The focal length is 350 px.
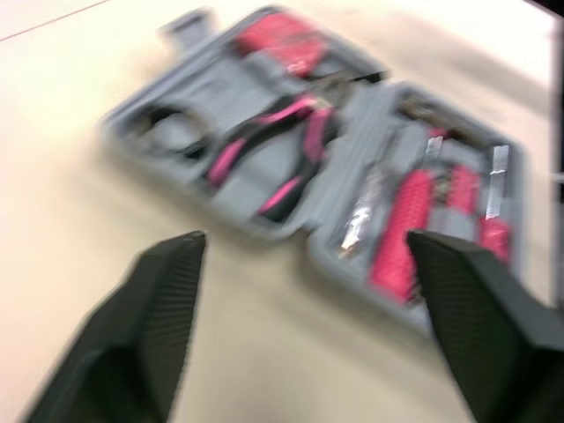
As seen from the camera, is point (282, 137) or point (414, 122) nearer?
point (282, 137)

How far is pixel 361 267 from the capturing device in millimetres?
177

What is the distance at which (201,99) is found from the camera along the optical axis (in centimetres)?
21.5

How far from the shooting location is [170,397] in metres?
0.074

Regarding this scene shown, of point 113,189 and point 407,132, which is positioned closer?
point 113,189

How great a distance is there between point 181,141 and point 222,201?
0.151ft

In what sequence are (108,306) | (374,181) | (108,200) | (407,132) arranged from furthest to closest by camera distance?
1. (407,132)
2. (374,181)
3. (108,200)
4. (108,306)

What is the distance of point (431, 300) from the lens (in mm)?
88

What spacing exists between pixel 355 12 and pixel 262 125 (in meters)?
0.234

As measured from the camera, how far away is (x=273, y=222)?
0.592 ft

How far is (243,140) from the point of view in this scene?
20.4 cm

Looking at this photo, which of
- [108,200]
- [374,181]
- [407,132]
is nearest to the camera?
[108,200]

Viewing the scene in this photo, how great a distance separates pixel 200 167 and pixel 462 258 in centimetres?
14.5

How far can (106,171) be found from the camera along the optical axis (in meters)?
0.183

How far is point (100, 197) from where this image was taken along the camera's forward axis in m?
0.174

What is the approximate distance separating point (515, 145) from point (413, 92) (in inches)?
3.52

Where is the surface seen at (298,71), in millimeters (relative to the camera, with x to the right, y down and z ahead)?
(14, -104, 254)

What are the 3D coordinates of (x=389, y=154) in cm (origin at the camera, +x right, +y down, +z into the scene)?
(7.3, -3.9, 22.9)

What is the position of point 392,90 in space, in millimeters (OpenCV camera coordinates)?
(92, -99, 277)

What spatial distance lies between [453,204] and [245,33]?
0.628ft

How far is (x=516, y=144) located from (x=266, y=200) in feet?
0.707

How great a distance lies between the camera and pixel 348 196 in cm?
20.0

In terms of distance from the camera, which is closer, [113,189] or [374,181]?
[113,189]
